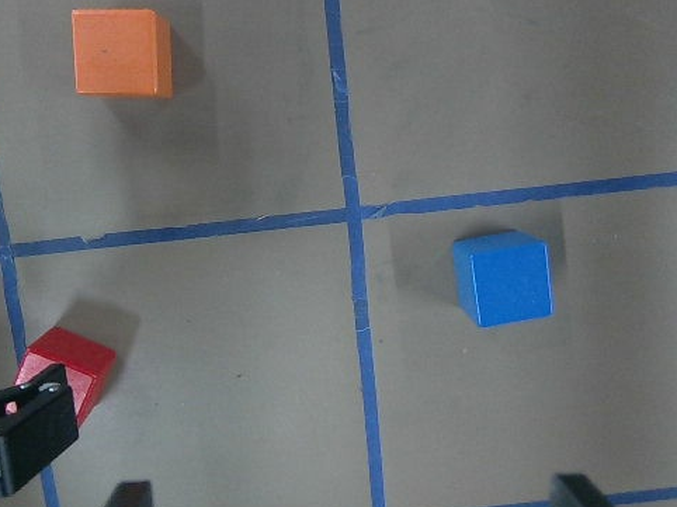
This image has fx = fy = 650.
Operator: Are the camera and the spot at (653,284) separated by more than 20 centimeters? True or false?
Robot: true
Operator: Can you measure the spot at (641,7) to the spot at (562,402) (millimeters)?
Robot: Around 278 millimeters, point to point.
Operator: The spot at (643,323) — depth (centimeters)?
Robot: 48.2 centimeters, roughly.
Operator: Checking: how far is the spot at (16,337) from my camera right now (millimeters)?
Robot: Close to 456 millimeters.
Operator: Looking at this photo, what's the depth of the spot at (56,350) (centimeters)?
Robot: I'd say 42.4 centimeters.
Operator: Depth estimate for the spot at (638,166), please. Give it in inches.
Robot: About 18.1 inches from the camera.
